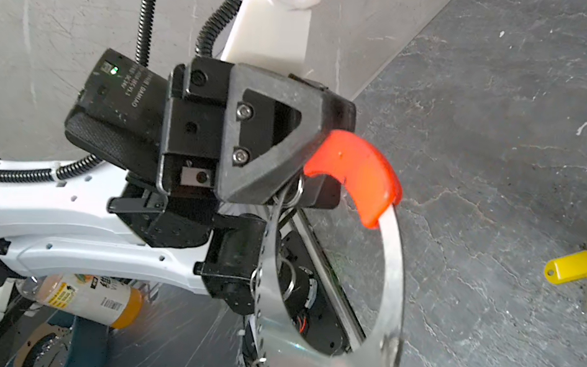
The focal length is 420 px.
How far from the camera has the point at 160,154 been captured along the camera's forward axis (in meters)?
0.237

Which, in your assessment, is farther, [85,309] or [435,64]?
[85,309]

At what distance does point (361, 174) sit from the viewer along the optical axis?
149 mm

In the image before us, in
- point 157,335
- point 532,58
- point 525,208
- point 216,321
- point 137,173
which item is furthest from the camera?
point 157,335

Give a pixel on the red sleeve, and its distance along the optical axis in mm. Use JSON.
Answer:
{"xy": [358, 173], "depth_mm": 150}

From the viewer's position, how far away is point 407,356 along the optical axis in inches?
16.38

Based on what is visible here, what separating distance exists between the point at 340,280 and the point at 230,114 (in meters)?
0.354

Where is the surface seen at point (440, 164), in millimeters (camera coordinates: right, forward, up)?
(186, 502, 22)

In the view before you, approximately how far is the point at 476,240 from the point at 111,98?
347 millimetres

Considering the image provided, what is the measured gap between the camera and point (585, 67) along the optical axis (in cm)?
42.0

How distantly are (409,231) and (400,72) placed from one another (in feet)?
0.913

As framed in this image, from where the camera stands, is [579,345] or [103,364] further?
[103,364]

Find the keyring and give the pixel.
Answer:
(392, 284)

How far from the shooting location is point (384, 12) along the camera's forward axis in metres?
0.727

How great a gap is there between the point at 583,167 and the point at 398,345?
38.2 centimetres

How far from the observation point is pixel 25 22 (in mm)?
629

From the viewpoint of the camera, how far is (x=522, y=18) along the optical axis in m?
0.525

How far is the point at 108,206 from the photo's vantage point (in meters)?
0.353

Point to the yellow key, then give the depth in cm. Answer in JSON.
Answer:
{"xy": [573, 268], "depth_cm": 33.3}

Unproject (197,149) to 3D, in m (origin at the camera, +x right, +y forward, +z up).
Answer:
(-0.048, 0.236, 0.017)
